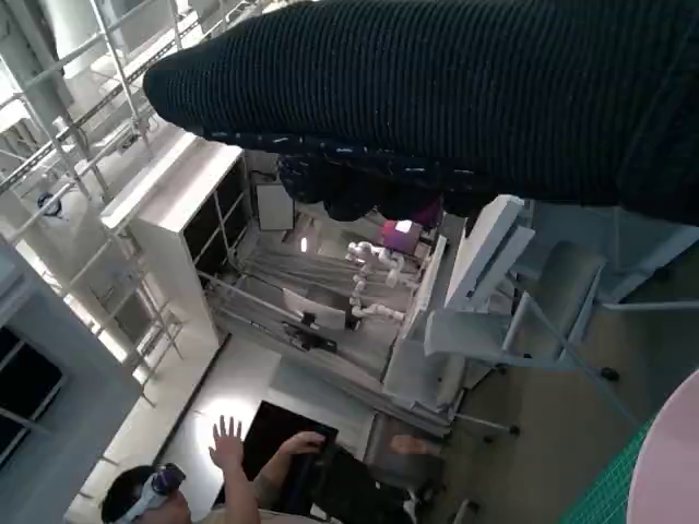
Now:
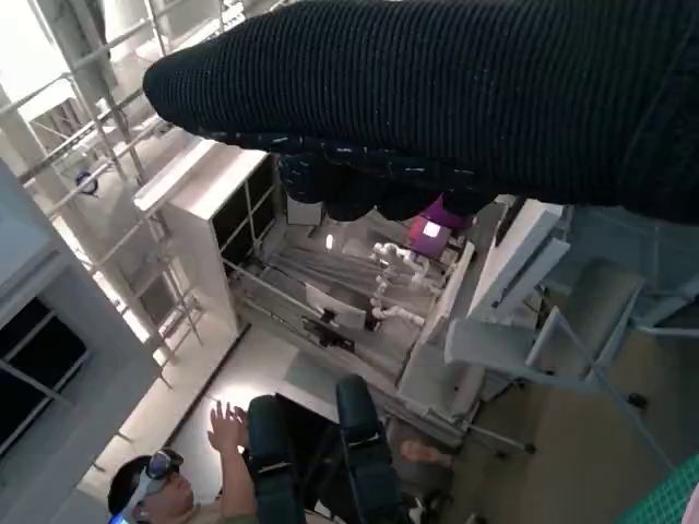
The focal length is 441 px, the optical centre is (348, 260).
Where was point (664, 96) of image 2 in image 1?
on the gripper
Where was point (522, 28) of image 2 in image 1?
on the gripper
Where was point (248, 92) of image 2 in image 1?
on the gripper
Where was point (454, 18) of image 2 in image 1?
on the gripper
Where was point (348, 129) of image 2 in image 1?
on the gripper
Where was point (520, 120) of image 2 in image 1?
on the gripper
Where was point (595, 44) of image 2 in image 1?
on the gripper
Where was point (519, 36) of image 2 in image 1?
on the gripper
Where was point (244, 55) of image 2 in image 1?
on the gripper
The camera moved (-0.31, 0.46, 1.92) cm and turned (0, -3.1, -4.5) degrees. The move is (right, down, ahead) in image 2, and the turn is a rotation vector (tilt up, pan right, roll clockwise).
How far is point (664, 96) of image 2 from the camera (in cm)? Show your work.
In image 1: it moves with the camera, so can't triangulate
Depth: about 5.4 cm
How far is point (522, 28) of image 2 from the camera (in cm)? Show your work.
In image 1: it moves with the camera, so can't triangulate
Depth: about 6.1 cm
